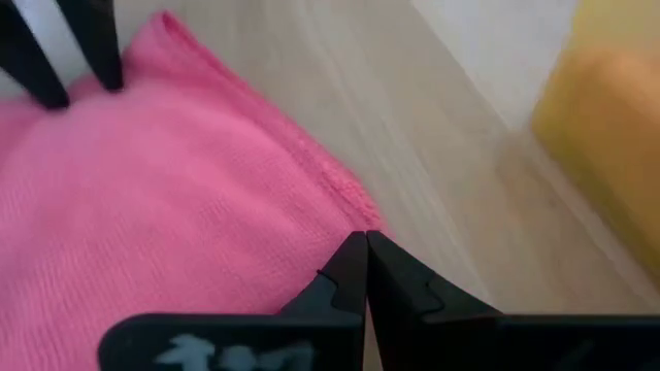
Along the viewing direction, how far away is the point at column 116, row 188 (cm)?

Roughly 12.9 centimeters

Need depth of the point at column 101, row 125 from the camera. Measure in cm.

Roughly 14.6 centimeters

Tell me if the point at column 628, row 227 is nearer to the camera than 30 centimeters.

Yep

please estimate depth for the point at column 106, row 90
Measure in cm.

Roughly 15.6 centimeters

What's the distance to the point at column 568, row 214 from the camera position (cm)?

Roughly 12.9 centimeters

